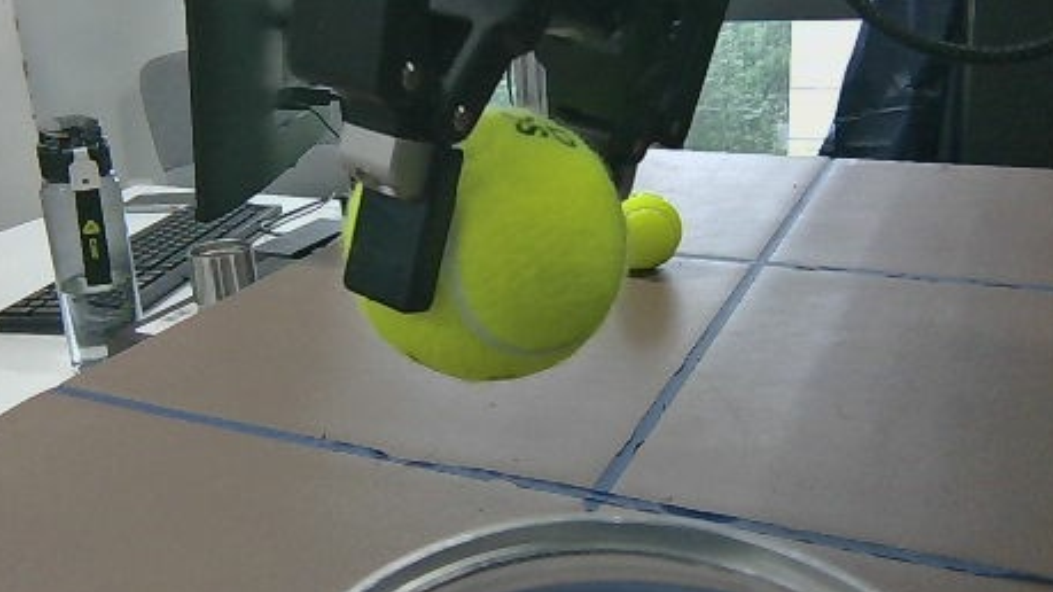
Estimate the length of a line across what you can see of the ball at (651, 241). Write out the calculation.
Real size ≈ 6.4 cm
Endpoints: (651, 193), (651, 269)
Size in the image = 269 − 193 = 76 px
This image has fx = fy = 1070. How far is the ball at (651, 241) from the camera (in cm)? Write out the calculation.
Distance = focal length × real size / size in the image = 1070 × 6.4 / 76 = 90.1 cm
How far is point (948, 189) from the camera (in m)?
1.117
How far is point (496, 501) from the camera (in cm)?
56.8
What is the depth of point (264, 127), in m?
1.107
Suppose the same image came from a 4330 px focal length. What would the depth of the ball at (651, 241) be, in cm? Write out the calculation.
Distance = focal length × real size / size in the image = 4330 × 6.4 / 76 = 364.6 cm
